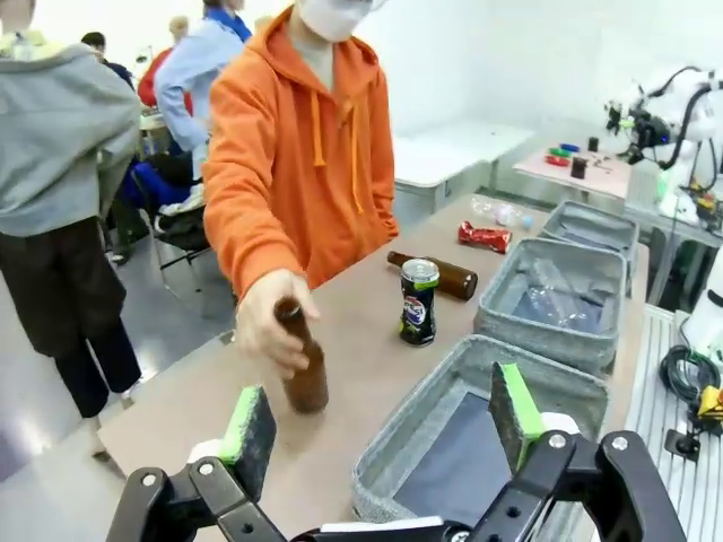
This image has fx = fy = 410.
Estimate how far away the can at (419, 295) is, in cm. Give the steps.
Actual size ≈ 13.8 cm
Opposite edges: (418, 346), (420, 259)
Size in pixels = √((420 − 418)² + (346 − 259)²) = 87 px
Distance = focal length × actual size ÷ size in pixels = 410 × 13.8 ÷ 87 = 65.0 cm
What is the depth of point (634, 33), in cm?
232.3
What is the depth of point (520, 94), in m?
3.20
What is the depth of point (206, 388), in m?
0.56
